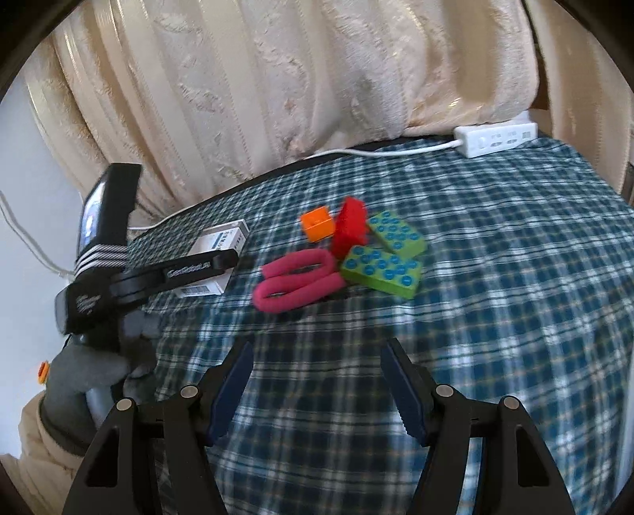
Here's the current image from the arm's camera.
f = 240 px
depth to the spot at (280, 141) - 41.5 cm
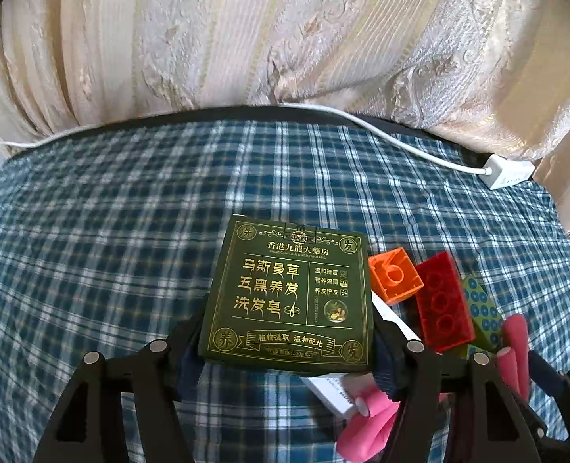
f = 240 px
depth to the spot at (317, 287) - 9.4 cm
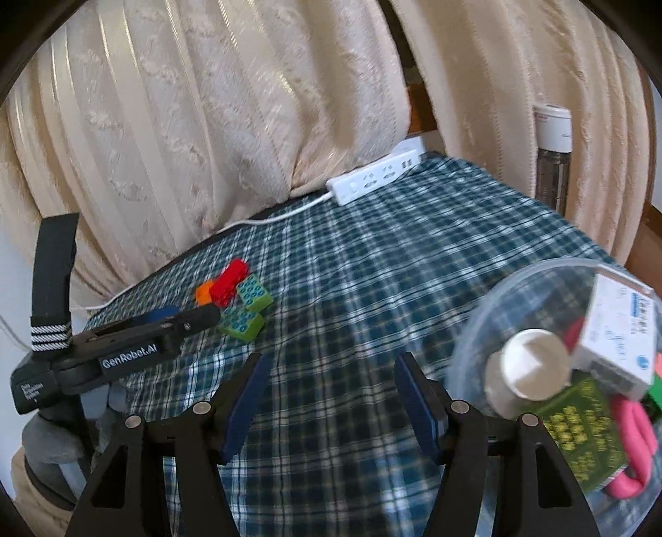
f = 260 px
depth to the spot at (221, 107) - 29.6 cm
